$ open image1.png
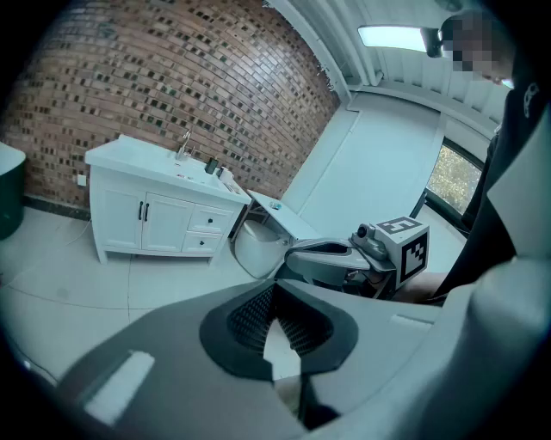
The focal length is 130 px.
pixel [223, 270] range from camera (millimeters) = 1220
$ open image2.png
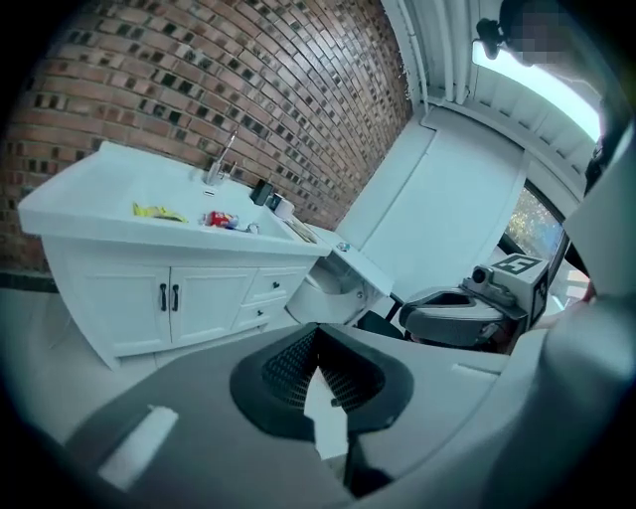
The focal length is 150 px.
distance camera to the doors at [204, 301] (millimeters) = 442
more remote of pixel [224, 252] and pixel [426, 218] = pixel [426, 218]
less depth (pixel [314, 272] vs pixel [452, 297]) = pixel [452, 297]
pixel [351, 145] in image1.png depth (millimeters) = 1250
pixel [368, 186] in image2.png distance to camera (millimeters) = 1493
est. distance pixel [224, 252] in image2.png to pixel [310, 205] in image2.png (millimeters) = 906
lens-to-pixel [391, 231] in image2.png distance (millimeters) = 1360
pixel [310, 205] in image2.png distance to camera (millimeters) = 1177
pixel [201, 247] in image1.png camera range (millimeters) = 956
